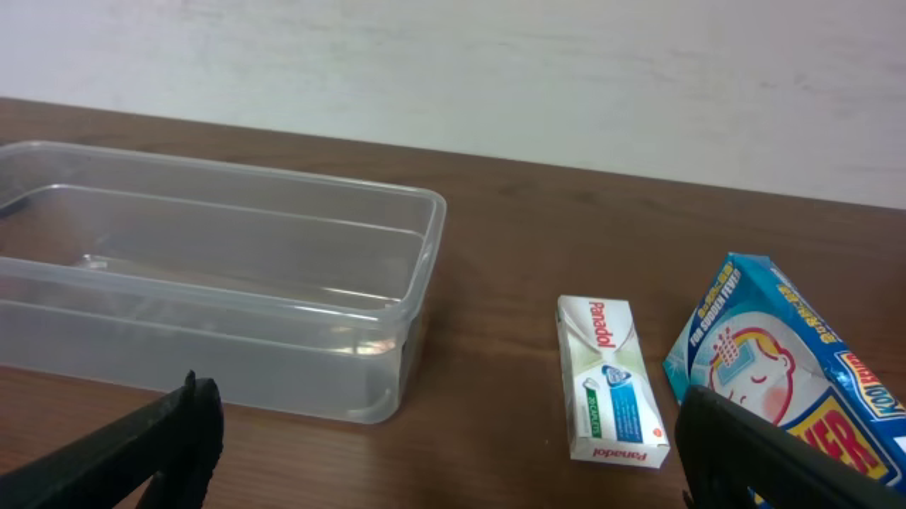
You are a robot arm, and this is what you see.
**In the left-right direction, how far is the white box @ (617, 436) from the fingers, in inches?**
3.7 in right

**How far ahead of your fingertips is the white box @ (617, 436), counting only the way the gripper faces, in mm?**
117 mm

